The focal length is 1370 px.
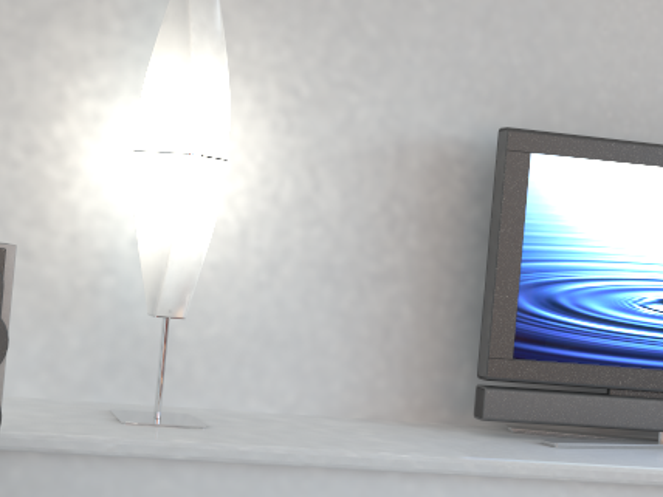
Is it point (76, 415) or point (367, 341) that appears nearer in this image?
point (76, 415)

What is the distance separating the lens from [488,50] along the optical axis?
4355 mm

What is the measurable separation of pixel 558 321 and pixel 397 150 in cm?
71

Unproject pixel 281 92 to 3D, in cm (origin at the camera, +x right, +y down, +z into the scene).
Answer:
(-15, -47, 416)

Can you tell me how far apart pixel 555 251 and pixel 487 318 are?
11.2 inches

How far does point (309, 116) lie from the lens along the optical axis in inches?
165

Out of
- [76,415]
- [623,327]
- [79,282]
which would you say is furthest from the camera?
[623,327]

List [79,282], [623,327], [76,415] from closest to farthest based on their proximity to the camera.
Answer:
[76,415], [79,282], [623,327]

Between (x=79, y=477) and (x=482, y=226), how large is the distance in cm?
159

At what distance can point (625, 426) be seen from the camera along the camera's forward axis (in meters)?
4.26

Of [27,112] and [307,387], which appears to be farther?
[307,387]

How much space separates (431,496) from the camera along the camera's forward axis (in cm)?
370

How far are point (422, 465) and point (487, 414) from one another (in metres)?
0.55

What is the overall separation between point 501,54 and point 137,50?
3.80 feet

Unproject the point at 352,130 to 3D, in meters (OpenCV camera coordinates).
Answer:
(0.06, -0.36, 4.23)

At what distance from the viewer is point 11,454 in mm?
3362

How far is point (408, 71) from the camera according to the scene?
14.0ft

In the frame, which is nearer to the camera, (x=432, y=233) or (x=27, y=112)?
(x=27, y=112)

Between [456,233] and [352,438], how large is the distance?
854 millimetres

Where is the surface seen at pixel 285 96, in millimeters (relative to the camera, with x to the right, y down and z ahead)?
(-139, -461, 4163)

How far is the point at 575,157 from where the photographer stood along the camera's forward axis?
13.7 ft

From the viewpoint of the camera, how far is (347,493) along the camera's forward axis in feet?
11.9

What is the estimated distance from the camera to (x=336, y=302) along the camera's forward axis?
4231 millimetres
